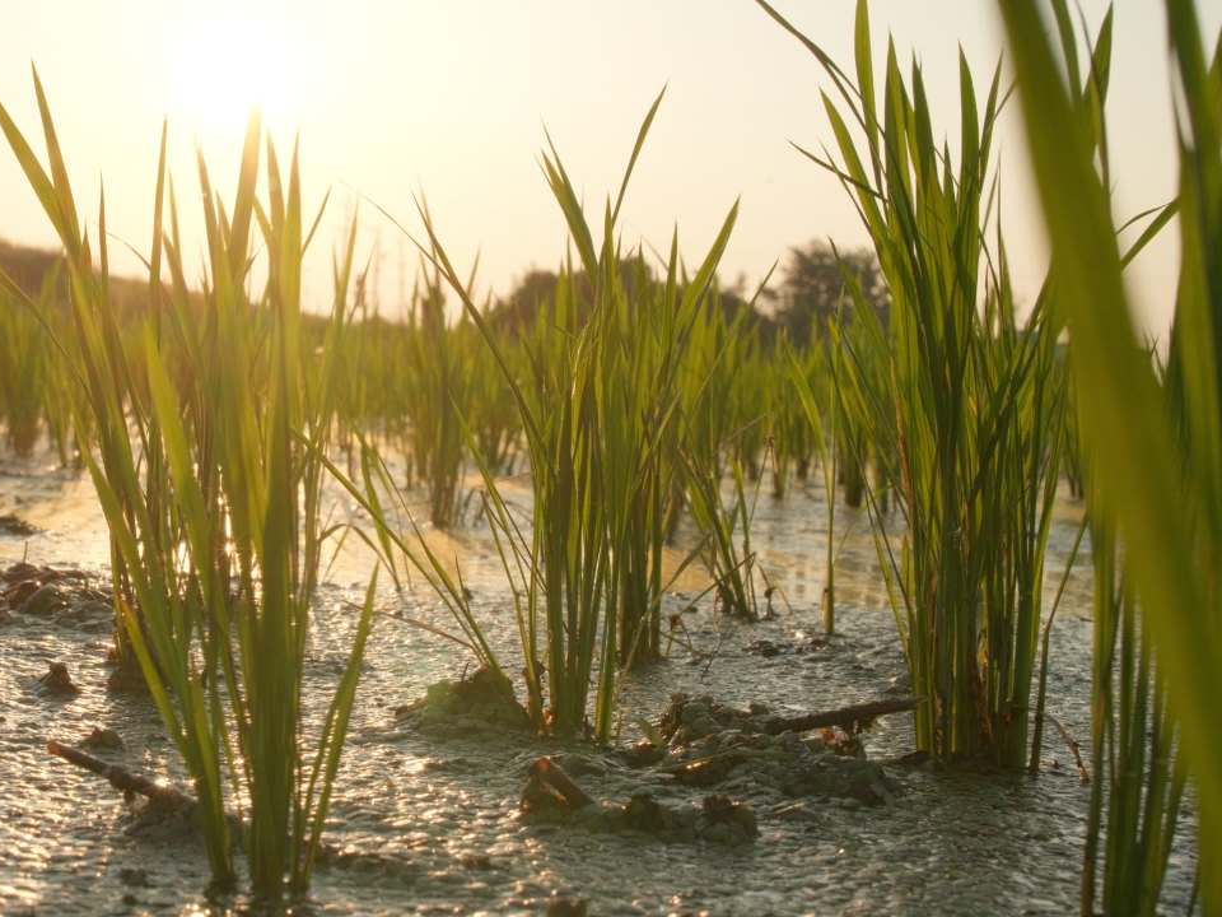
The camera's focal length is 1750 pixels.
**Question:** From the image, estimate how long the mud clump near (766,754) really is. In cm, please.
**Answer:** Around 10.7 centimeters, longest side.

**Question:** Please tell me the depth of the mud clump near (766,754) as seen from the camera. In cm, please.
**Answer:** The mud clump near (766,754) sits about 76.1 centimeters away.

**Question:** To grasp the wooden stick near (843,715), what opening width is needed in cm?
**Answer:** That'd be about 1.0 centimeters.

